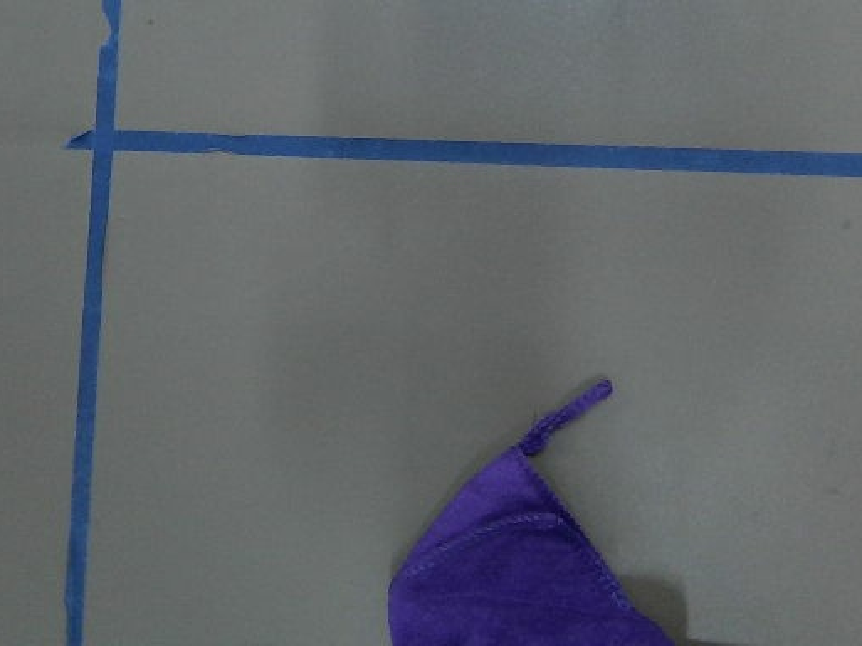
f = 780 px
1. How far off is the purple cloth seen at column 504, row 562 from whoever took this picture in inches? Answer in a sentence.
Seen from the camera, the purple cloth seen at column 504, row 562 lies at a depth of 13.4 inches.
